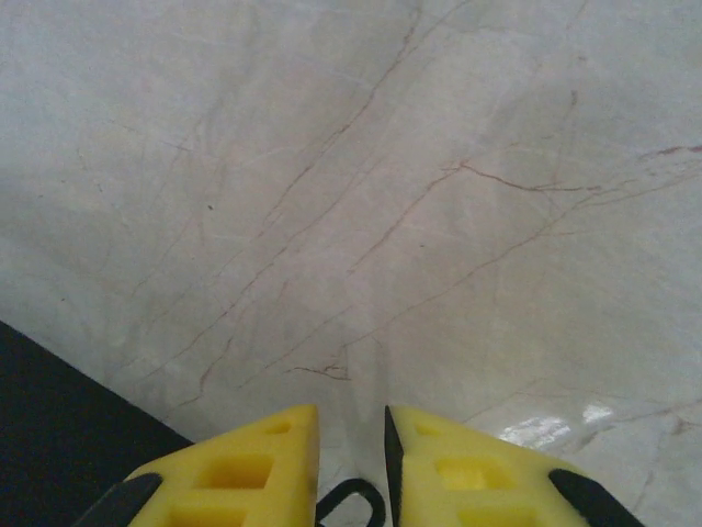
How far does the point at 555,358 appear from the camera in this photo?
96 millimetres

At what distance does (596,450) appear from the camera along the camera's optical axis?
9.7cm

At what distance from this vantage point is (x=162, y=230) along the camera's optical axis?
0.136 meters

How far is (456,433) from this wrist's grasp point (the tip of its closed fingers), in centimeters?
2.6

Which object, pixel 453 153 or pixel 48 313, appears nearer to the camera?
pixel 453 153

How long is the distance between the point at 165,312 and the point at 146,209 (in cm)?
3.5

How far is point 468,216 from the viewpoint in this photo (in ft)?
0.315

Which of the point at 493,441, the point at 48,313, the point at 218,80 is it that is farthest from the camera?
the point at 48,313

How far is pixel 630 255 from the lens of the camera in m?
0.085

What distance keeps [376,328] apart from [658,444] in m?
0.066

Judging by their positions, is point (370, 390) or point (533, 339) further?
point (370, 390)

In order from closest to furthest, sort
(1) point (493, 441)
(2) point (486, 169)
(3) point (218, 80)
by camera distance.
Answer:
(1) point (493, 441)
(2) point (486, 169)
(3) point (218, 80)

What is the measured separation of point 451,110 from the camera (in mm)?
92

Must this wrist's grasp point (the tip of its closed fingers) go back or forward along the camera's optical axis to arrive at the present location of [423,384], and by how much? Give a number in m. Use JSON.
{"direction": "forward", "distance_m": 0.018}

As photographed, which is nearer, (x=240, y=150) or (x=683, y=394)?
(x=683, y=394)

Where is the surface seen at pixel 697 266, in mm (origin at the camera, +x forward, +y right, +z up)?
(81, 66, 0)

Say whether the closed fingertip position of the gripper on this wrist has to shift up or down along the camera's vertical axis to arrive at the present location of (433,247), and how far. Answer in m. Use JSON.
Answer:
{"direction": "up", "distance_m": 0.039}

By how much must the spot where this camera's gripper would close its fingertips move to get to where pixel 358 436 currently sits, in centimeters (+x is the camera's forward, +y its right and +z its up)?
(3.1, 0.2, -1.4)

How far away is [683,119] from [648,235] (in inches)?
0.84

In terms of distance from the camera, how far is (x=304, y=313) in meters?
0.121

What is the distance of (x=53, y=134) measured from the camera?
14.6 centimetres

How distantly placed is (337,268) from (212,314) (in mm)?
48

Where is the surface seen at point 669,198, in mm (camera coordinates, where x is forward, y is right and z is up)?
(80, 61, 13)

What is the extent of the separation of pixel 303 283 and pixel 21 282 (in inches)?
5.35

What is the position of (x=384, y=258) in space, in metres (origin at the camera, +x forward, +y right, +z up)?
(0.107, 0.010, 0.002)

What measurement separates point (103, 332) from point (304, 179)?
107mm

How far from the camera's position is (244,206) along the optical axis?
12.1 cm
